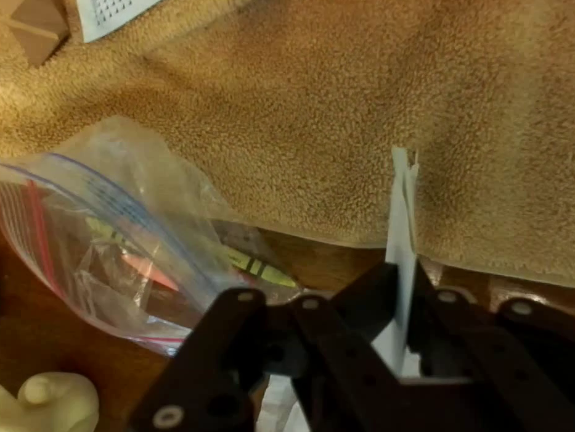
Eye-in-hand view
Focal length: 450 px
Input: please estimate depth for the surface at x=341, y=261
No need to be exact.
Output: About 0.24 metres.
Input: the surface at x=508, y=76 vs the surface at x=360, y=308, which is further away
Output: The surface at x=508, y=76.
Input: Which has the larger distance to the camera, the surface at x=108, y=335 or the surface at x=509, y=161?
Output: The surface at x=108, y=335.
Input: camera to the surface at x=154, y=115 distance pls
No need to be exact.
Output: About 0.24 metres.
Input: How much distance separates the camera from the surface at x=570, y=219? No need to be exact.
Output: About 0.21 metres.
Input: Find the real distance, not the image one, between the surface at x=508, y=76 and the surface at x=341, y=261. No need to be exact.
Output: About 0.12 metres.
